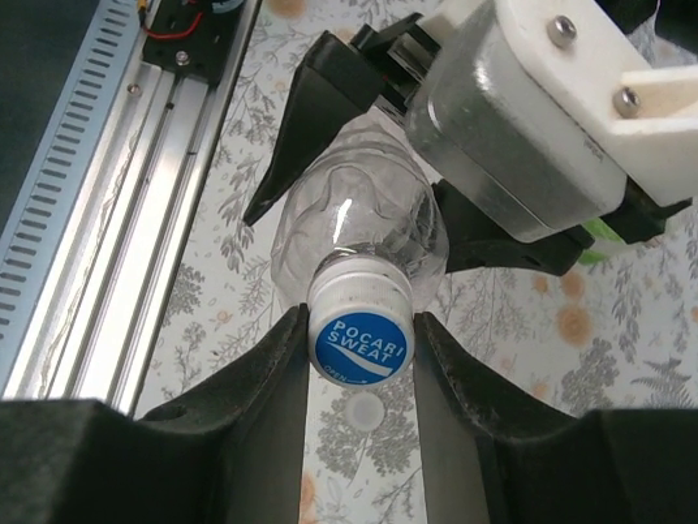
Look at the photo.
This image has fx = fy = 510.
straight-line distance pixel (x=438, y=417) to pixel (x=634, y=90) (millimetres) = 76
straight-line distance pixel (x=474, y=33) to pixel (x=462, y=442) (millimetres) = 74
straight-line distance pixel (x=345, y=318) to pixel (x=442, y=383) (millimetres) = 40
